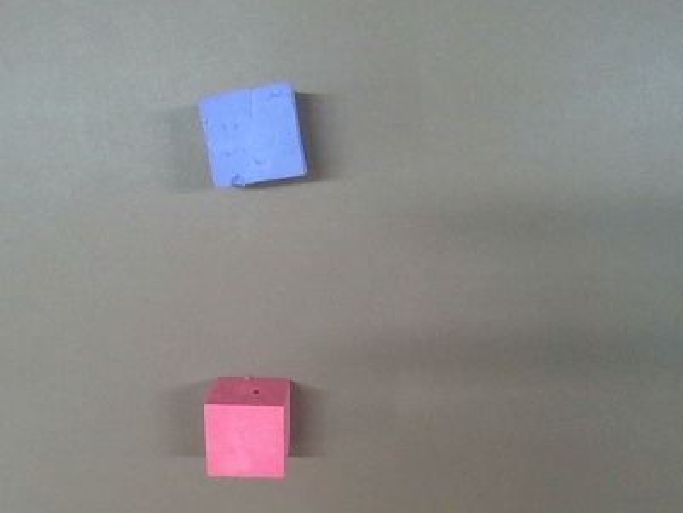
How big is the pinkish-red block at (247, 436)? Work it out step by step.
Real span ≈ 8.0 cm
Opposite edges: (247, 377), (247, 476)
Span in pixels = 476 - 377 = 99 px
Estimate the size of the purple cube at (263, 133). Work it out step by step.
Real span ≈ 6.2 cm
Opposite edges: (206, 143), (299, 128)
Span in pixels = sqrt((299 - 206)^2 + (143 - 128)^2) = 94 px
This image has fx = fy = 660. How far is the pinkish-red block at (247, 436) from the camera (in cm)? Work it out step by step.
Distance = focal length * real span / span in pixels = 660 * 8.0 / 99 = 53.3 cm
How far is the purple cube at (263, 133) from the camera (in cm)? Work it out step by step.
Distance = focal length * real span / span in pixels = 660 * 6.2 / 94 = 43.5 cm
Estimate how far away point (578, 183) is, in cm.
49.1
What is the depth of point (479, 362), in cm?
53.5
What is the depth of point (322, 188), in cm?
50.0
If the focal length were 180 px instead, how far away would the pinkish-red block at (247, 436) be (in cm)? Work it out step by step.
Distance = focal length * real span / span in pixels = 180 * 8.0 / 99 = 14.5 cm
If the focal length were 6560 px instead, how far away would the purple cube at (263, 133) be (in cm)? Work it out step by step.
Distance = focal length * real span / span in pixels = 6560 * 6.2 / 94 = 432.7 cm
